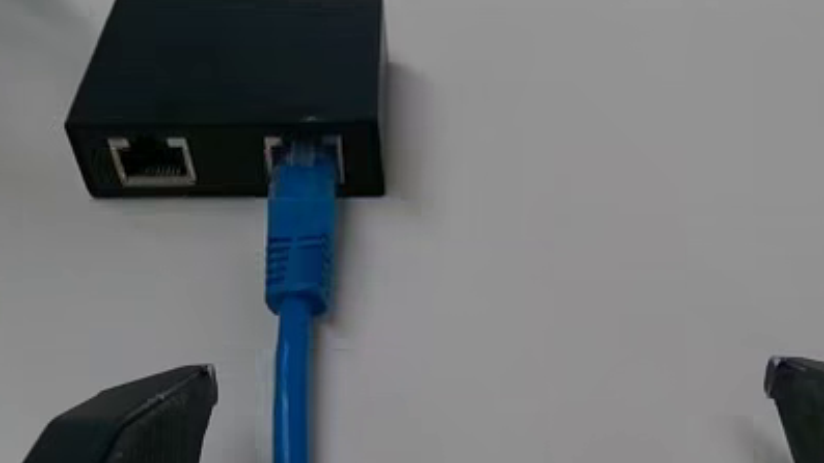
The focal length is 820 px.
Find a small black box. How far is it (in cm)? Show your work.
Pixel: (202, 82)
Endpoints: (77, 92), (382, 92)
Apparent span = 382 - 77 = 305 px
Actual span ~ 5.5 cm
Distance from the camera = focal length * actual span / apparent span = 820 * 5.5 / 305 = 14.8 cm
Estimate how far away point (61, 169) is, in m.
0.16
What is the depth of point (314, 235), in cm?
13.7
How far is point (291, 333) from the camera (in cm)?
12.7
